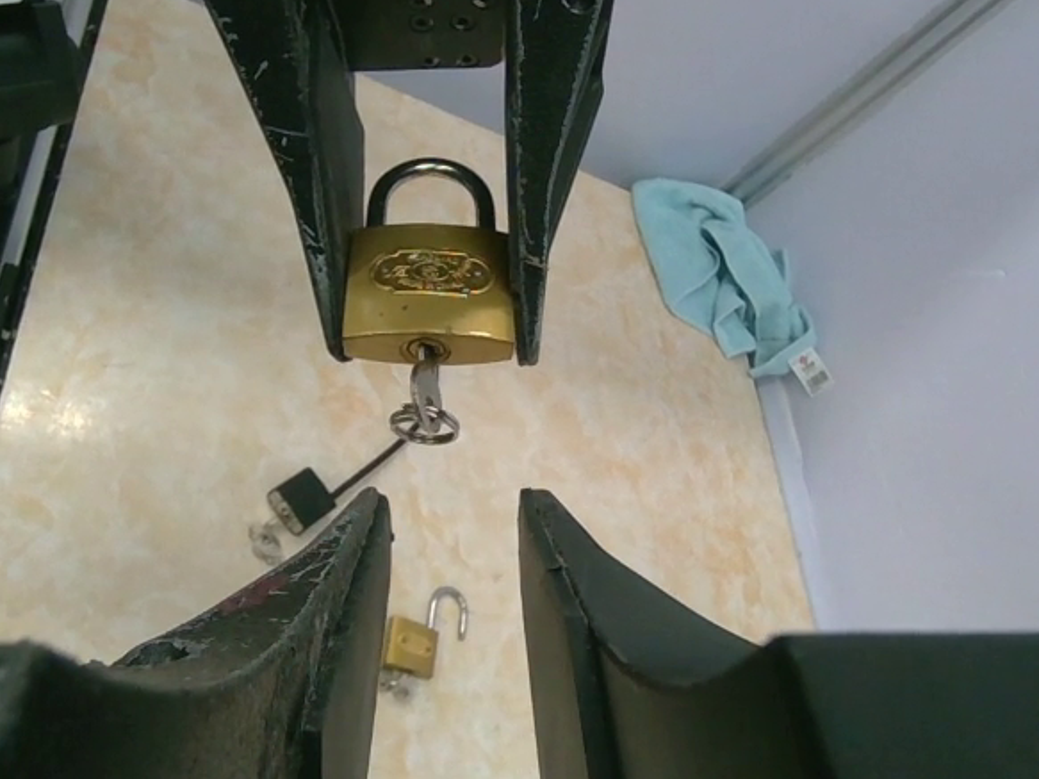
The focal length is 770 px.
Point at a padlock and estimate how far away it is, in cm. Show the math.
Position in the image: (428, 270)
Edges: (350, 262), (507, 262)
Span in the image = 507 - 350 = 157 px
True span ≈ 3.4 cm
Depth = focal length × true span / span in the image = 770 × 3.4 / 157 = 16.7 cm
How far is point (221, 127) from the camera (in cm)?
61.7
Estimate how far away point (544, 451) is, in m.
0.65
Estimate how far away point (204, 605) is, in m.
0.45
